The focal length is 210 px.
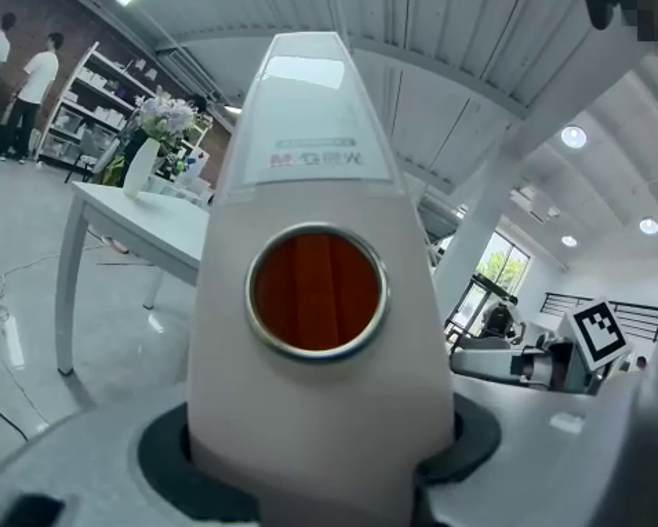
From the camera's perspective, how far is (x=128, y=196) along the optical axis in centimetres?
52.5

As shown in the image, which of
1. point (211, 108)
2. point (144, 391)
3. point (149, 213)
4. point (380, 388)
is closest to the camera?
point (380, 388)

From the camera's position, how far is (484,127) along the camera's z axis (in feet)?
5.868

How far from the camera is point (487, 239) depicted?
160.1 centimetres

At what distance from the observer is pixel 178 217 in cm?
68.8

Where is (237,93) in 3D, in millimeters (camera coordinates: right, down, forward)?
(-1897, -3711, 3546)

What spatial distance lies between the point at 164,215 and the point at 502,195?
2.444m

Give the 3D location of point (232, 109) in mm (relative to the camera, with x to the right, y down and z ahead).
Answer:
(-1962, -3246, 3539)

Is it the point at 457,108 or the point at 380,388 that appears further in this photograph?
the point at 457,108

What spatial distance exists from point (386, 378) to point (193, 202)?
2273 millimetres

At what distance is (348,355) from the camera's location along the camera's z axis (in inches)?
3.22

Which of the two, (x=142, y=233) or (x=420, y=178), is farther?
(x=420, y=178)

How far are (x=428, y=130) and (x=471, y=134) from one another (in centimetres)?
57.7

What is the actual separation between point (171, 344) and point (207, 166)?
17.261 feet

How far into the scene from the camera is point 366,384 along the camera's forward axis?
0.261 feet

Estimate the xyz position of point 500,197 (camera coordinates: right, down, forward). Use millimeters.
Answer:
(1576, -606, 1601)

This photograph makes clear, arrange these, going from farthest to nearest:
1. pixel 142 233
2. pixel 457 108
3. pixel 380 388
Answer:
pixel 457 108, pixel 142 233, pixel 380 388

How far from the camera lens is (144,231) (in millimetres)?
407

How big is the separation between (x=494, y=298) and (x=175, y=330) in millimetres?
9456

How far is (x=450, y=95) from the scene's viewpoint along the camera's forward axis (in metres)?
1.679

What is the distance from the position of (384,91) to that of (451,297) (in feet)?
8.099

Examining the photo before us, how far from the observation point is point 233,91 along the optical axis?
139.18 inches

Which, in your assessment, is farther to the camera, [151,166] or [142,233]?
[151,166]
